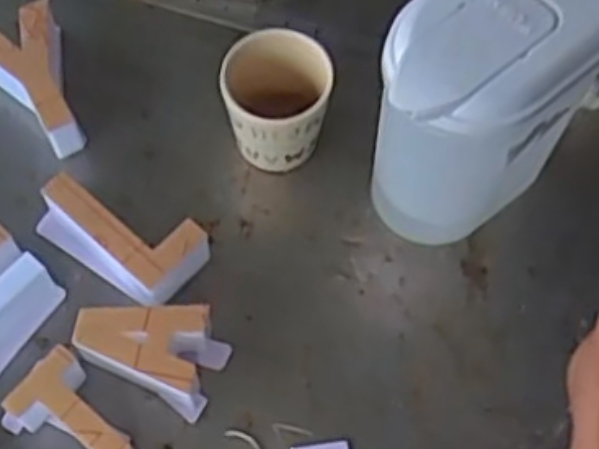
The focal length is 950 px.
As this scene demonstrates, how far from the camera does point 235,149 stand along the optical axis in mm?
708

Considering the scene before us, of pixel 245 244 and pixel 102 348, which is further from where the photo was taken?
pixel 245 244

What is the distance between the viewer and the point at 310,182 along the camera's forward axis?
0.701 meters

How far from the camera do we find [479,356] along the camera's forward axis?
64.8cm

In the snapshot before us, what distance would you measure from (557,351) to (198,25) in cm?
37.0

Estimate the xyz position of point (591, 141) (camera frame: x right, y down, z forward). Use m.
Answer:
(0.214, -0.061, 0.726)

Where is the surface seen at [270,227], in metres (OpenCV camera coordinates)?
(-0.022, 0.002, 0.689)

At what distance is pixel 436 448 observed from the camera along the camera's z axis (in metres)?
0.622

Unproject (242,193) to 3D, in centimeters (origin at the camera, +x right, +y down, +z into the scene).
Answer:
(-4.2, -2.3, 69.7)

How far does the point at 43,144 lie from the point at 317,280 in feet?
0.757

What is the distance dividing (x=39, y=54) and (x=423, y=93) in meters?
0.320

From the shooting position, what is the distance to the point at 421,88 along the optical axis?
513 mm

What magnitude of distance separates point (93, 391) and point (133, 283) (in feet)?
0.262

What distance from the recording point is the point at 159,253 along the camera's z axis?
0.624 meters

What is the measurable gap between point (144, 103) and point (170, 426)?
255 mm

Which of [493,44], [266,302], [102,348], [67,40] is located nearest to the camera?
[493,44]

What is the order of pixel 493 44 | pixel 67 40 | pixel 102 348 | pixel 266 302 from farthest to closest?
1. pixel 67 40
2. pixel 266 302
3. pixel 102 348
4. pixel 493 44

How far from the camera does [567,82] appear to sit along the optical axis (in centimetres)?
53.6

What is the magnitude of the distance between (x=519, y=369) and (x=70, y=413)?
0.966 ft

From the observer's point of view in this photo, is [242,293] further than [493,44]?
Yes

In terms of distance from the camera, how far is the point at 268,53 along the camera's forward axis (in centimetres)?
65.2

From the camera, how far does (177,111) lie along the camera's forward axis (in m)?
0.730

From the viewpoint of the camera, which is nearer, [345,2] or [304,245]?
[304,245]
